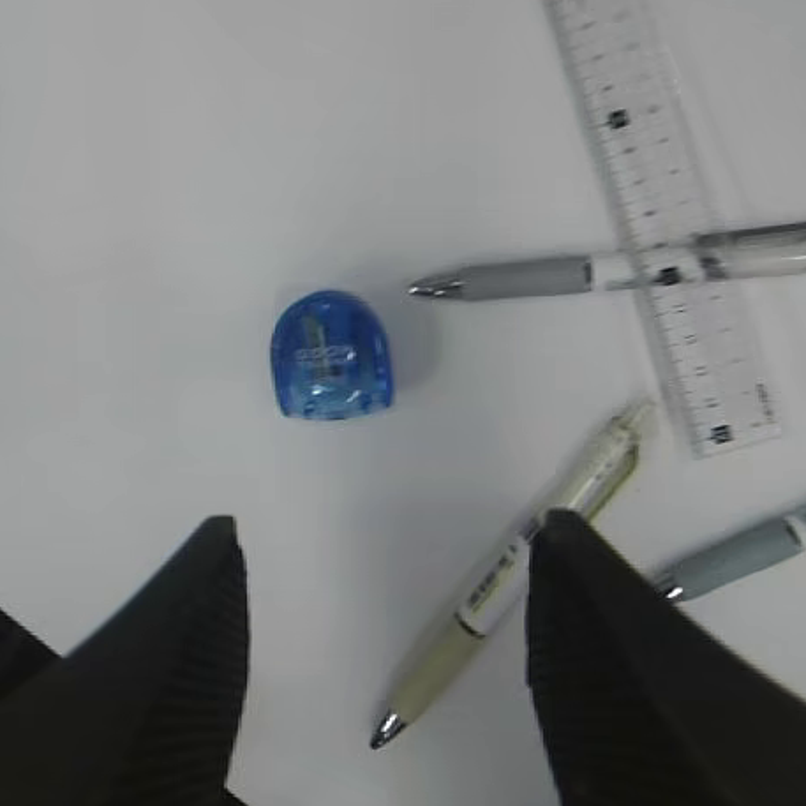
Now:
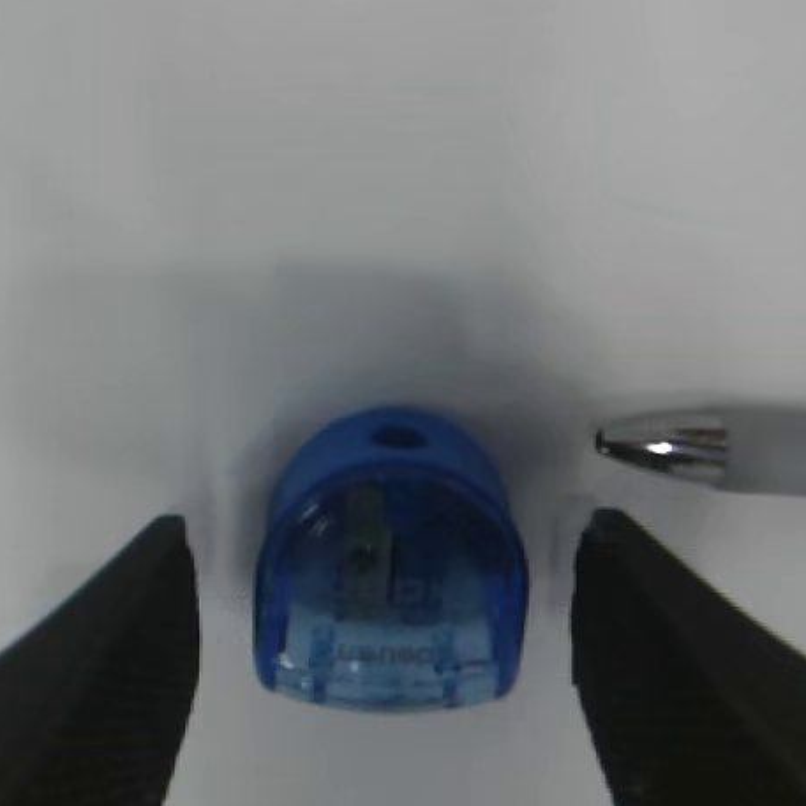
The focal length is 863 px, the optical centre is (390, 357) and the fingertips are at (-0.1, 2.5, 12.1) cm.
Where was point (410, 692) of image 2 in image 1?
[348, 407]
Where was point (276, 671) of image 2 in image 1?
[288, 407]
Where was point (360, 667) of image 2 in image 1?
[325, 397]
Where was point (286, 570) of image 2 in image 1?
[285, 356]
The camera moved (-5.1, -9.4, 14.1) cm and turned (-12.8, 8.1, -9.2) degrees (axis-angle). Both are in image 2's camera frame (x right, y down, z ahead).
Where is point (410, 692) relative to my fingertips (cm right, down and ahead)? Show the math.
Same point in image 1: (348, 407)
Lens distortion: small
Without the rotation = (348, 407) rotated by (12.8, -8.1, 9.2) degrees = (231, 195)
Shift in y = 195 - 692 = -497 px
Pixels from centre = 195 - 357 = -162 px
Depth = (focal length · move down - pixels from centre · move ahead) / shift = (863 · (-9.4) - (-162) · 14.1) / (-497) = (-8112.2 - (-2284.2)) / (-497) = -5828 / (-497) = 11.7 cm
Right of the camera = (x - centre x) · depth / focal length = (410 - 390) · 11.7 / 863 = 0.3 cm
Down from the camera = (y - centre y) · depth / focal length = (692 - 357) · 11.7 / 863 = 4.5 cm
From the fingertips = (right, down, depth) - fingertips = (0.3, 4.5, 11.7) - (-0.1, 2.5, 12.1) = (0.4, 2.0, -0.4) cm
Between the fingers? maybe
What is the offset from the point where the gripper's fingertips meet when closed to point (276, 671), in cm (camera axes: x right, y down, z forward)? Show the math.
Same point in image 1: (288, 407)
Lens distortion: small
Without the rotation = (288, 407) rotated by (12.8, -8.1, 9.2) degrees = (168, 184)
Shift in y = 184 - 671 = -487 px
Pixels from centre = 184 - 357 = -173 px
Depth = (focal length · move down - pixels from centre · move ahead) / shift = (863 · (-9.4) - (-173) · 14.1) / (-487) = (-8112.2 - (-2439.3)) / (-487) = -5672.9 / (-487) = 11.6 cm
Right of the camera = (x - centre x) · depth / focal length = (276 - 390) · 11.6 / 863 = -1.5 cm
Down from the camera = (y - centre y) · depth / focal length = (671 - 357) · 11.6 / 863 = 4.2 cm
From the fingertips = (right, down, depth) - fingertips = (-1.5, 4.2, 11.6) - (-0.1, 2.5, 12.1) = (-1.4, 1.7, -0.5) cm
Between the fingers? maybe
